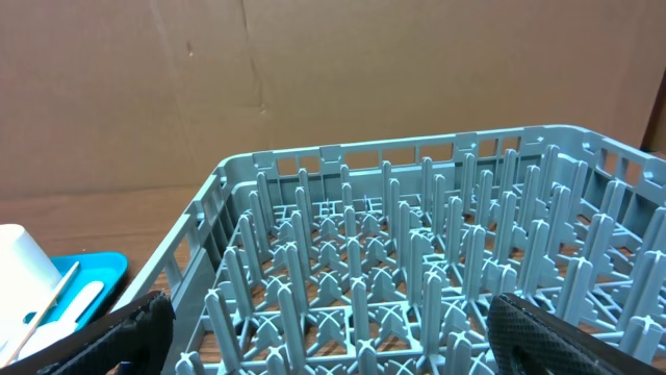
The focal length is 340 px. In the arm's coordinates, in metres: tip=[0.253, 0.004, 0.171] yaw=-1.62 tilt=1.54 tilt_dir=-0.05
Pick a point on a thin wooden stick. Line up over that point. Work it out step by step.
Thin wooden stick: pixel (40, 314)
Spot straight below the gripper: below the picture
Error right in the picture ~ -0.315 m
Error up in the picture ~ 0.178 m
Picture right, in the arm's axes = (cos(yaw), sin(yaw)) = (cos(-1.62), sin(-1.62)) = (-0.049, -0.999)
Picture up, in the arm's axes = (-sin(yaw), cos(yaw)) = (0.999, -0.049)
Move = error right * picture right + error up * picture up = -0.315 * (-0.049, -0.999) + 0.178 * (0.999, -0.049) = (0.193, 0.306) m
Goal = tip + move = (0.253, 0.004) + (0.193, 0.306) = (0.446, 0.310) m
Length of the move = sqrt(0.193**2 + 0.306**2) = 0.362 m
Already lined up (within 0.02 m)? 0.362 >= 0.02, so no
